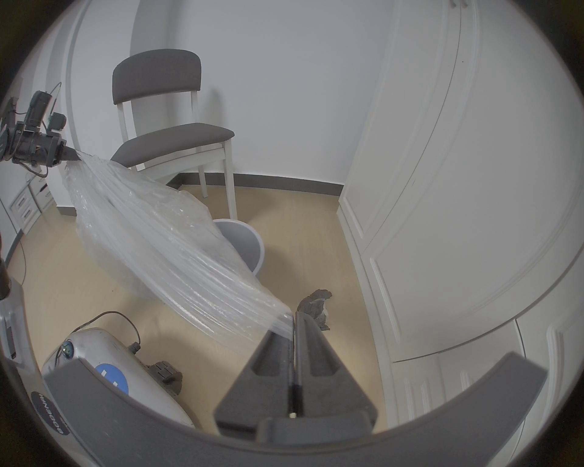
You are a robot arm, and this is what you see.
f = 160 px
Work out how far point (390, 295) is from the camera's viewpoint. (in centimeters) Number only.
40.6
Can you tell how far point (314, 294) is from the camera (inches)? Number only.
16.9
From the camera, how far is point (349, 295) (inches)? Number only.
22.5
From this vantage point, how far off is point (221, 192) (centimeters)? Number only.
93.4
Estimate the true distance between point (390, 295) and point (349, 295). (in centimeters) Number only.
18.8
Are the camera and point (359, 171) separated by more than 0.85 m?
no
